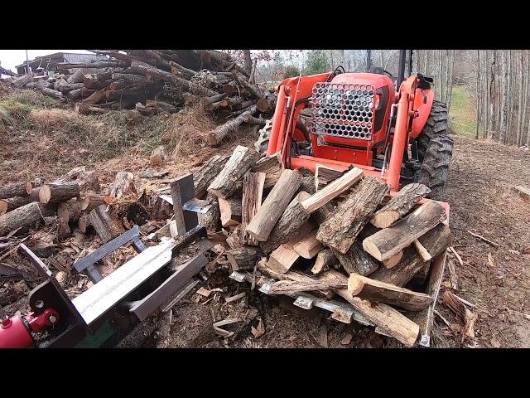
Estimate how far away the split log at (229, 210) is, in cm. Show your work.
Edge pixels: (229, 198), (229, 226)
Physical size ~ 27.2 cm
Size in the image = 226 - 198 = 28 px
Focal length ~ 370 px
Distance = focal length * physical size / size in the image = 370 * 27.2 / 28 = 359.4 cm
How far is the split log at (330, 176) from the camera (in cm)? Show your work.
Edge pixels: (315, 170), (346, 170)
Physical size ~ 29.0 cm
Size in the image = 346 - 315 = 31 px
Distance = focal length * physical size / size in the image = 370 * 29.0 / 31 = 346.1 cm
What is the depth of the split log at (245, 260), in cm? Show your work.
Edge pixels: (226, 254), (261, 254)
Physical size ~ 32.6 cm
Size in the image = 261 - 226 = 35 px
Distance = focal length * physical size / size in the image = 370 * 32.6 / 35 = 344.6 cm
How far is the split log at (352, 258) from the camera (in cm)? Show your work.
Edge pixels: (332, 249), (378, 267)
Physical size ~ 40.5 cm
Size in the image = sqrt((378 - 332)**2 + (267 - 249)**2) = 49 px
Distance = focal length * physical size / size in the image = 370 * 40.5 / 49 = 305.8 cm
